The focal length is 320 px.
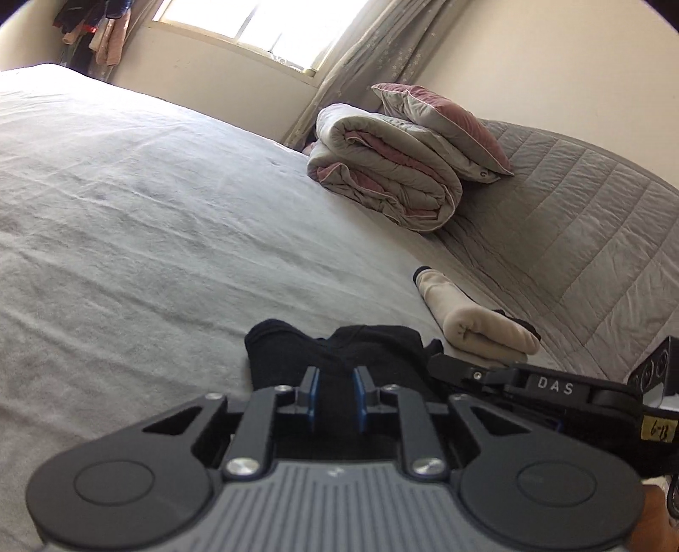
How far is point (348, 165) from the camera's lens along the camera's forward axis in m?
0.899

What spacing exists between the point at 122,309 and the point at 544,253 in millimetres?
948

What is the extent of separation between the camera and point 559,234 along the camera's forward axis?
734mm

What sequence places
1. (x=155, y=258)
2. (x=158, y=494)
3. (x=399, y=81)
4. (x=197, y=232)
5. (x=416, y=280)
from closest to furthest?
(x=158, y=494), (x=155, y=258), (x=197, y=232), (x=416, y=280), (x=399, y=81)

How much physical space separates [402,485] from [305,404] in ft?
0.169

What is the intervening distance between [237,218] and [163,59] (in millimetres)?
2285

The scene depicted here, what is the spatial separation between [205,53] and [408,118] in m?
1.707

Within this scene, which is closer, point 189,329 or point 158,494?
point 158,494

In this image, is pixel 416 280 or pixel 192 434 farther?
pixel 416 280

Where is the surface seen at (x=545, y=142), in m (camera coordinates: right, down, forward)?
(0.787, -0.582, 0.883)

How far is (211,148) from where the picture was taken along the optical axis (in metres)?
0.653

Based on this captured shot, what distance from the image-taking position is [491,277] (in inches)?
33.36

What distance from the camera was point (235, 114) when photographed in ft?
6.417

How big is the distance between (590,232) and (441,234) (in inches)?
20.96

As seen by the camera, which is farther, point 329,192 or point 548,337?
point 329,192

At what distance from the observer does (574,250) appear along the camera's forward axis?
678 millimetres

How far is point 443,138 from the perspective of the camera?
89.6 cm

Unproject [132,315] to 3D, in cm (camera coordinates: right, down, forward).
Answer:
(-13.5, 1.1, 18.0)

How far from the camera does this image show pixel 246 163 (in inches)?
26.78

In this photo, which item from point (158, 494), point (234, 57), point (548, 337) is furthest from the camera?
point (234, 57)

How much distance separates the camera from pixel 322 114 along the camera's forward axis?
45.30 inches

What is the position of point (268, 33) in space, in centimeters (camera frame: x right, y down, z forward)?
(-50.7, -202.6, 174.8)

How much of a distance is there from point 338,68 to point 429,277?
2017 millimetres
